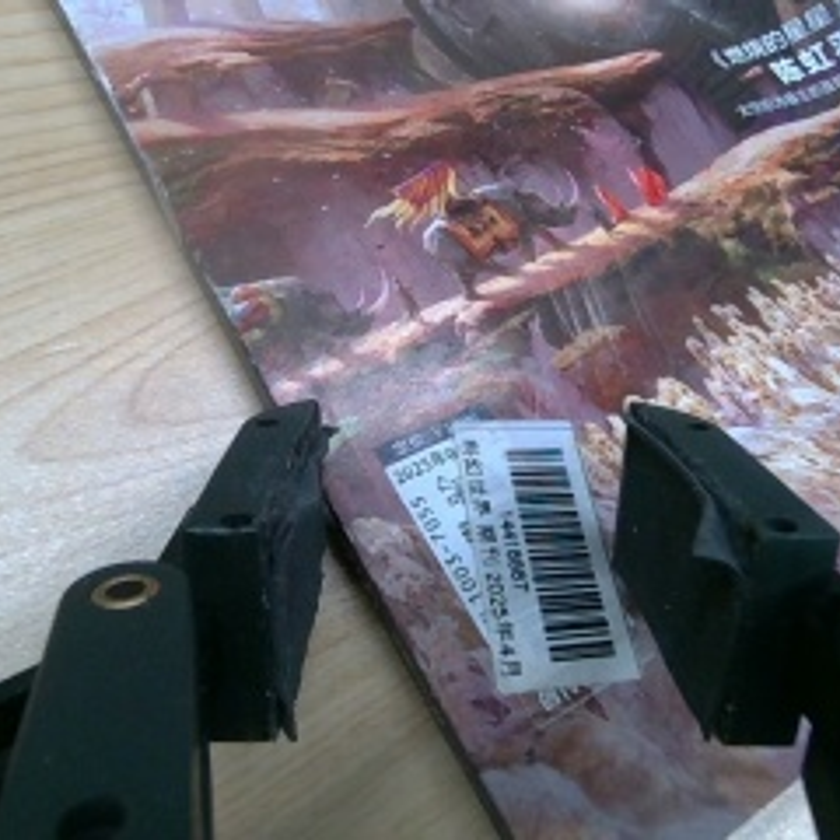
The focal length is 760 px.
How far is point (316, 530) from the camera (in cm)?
8.9
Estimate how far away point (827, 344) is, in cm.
14.0
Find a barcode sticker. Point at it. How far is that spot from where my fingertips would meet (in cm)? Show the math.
Where the fingertips would meet: at (464, 471), depth ~ 11.4 cm
Barcode sticker: at (544, 540), depth ~ 9.7 cm
Ahead = object depth - fingertip depth = 9.7 - 11.4 = -1.7 cm
Right of the fingertips ~ 0.9 cm
Down from the fingertips ~ 0.8 cm
Distance = sqrt(ahead**2 + right**2 + down**2) = sqrt((-1.7)**2 + 0.9**2 + 0.8**2) = 2.1 cm
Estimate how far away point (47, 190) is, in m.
0.14
